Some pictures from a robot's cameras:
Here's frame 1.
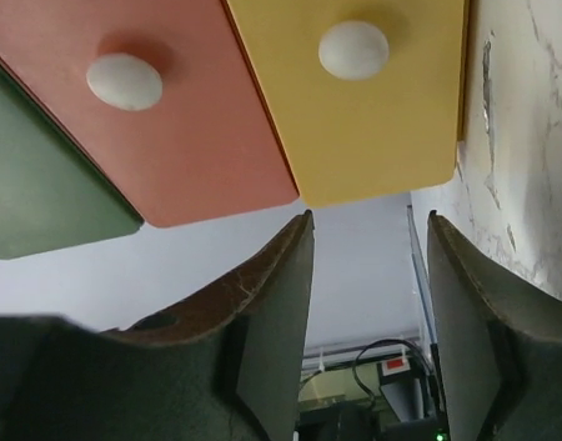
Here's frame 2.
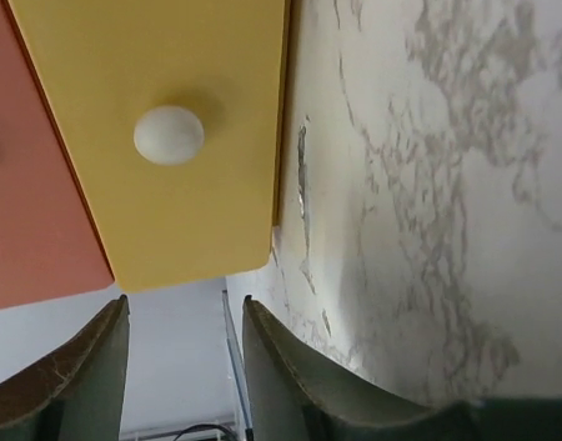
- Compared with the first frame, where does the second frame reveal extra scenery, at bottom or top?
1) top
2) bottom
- 1
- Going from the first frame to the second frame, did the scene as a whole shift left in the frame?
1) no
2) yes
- 2
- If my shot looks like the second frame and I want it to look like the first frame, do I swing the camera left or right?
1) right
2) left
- 2
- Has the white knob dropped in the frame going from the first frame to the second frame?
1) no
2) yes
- 2
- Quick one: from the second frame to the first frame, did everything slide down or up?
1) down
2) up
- 2
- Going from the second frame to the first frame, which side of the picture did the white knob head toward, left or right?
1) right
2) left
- 1
